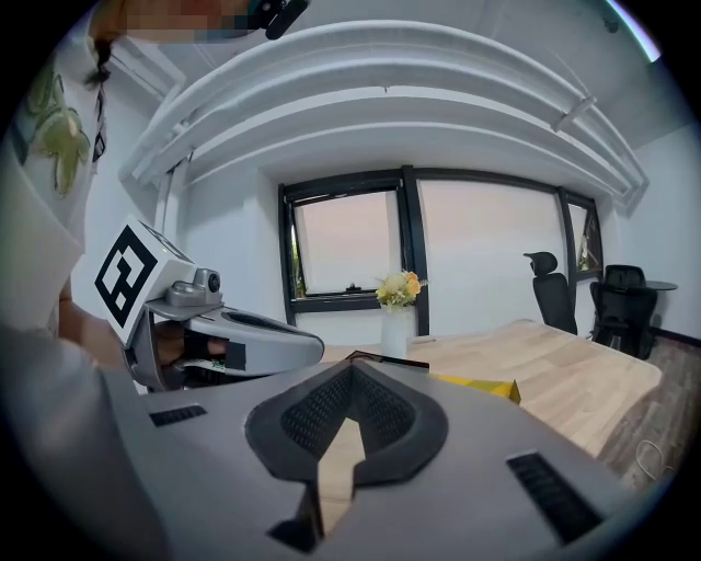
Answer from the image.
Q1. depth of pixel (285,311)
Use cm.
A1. Roughly 112.0cm

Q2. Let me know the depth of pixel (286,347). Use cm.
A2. Roughly 11.1cm

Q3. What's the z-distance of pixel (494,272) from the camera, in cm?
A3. Roughly 103.7cm

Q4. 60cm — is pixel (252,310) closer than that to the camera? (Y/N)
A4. N

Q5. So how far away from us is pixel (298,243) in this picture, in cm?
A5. Roughly 127.1cm

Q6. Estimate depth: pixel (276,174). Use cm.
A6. Roughly 95.5cm

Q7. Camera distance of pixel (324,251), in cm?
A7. Roughly 127.4cm

